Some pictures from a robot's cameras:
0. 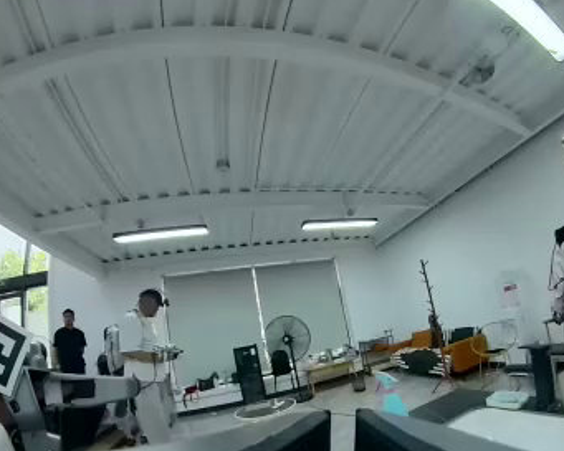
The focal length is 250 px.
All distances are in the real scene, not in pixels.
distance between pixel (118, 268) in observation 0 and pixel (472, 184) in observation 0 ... 5.9 m
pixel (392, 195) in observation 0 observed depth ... 3.5 m
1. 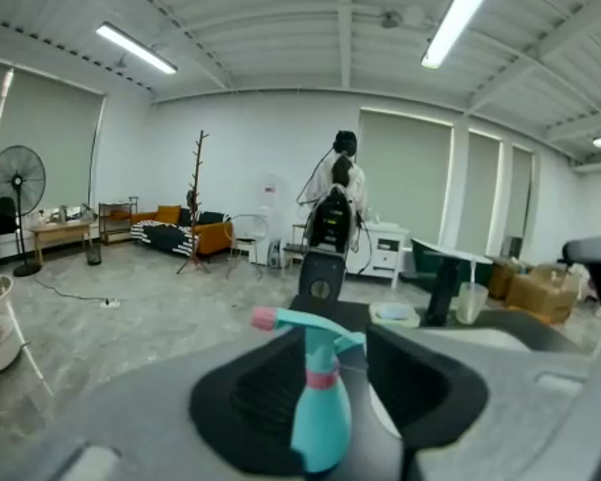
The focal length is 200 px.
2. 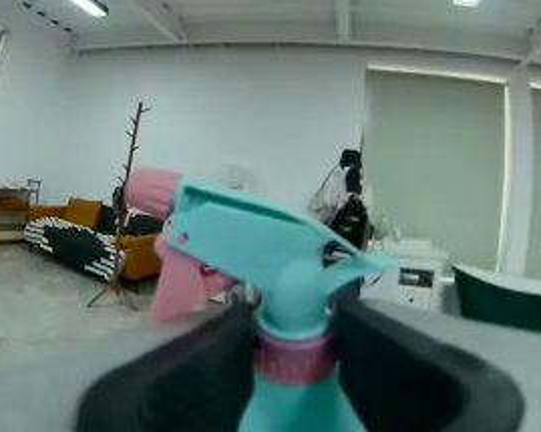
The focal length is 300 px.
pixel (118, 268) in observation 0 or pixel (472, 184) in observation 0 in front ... Pixel (472, 184) in observation 0
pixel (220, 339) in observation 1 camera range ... 1.3 m
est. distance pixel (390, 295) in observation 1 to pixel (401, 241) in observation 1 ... 0.7 m
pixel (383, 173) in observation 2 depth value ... 2.9 m
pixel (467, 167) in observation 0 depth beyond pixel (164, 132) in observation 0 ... 0.7 m
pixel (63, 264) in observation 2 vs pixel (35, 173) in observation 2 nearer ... Pixel (63, 264) in observation 2
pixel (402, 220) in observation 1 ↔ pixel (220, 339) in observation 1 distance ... 2.8 m
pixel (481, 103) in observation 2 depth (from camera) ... 2.6 m
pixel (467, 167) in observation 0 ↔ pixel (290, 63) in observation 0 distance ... 2.7 m
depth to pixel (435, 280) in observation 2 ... 2.3 m
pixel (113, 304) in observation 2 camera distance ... 2.4 m
